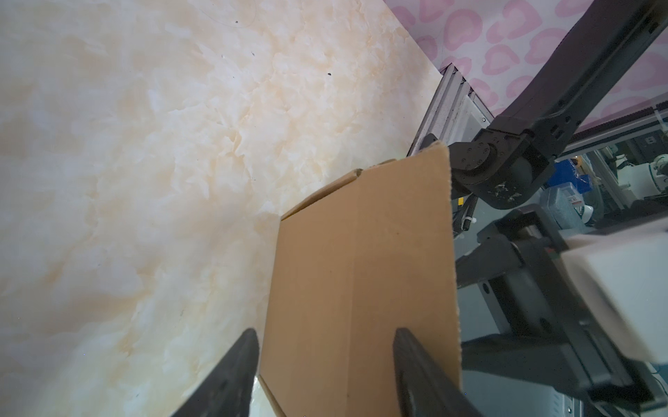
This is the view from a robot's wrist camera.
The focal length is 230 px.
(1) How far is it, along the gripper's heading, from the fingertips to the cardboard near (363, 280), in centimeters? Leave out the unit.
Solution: 3.1
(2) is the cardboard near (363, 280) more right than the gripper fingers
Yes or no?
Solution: Yes
